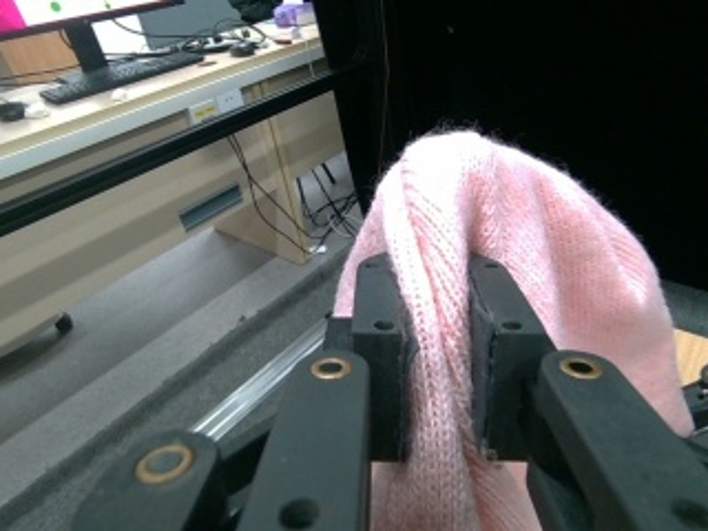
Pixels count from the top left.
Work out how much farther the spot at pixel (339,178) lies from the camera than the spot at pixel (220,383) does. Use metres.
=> 0.94 m.
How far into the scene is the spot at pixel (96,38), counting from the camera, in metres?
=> 1.43 m.
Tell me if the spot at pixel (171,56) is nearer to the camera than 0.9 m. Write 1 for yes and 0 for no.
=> 0
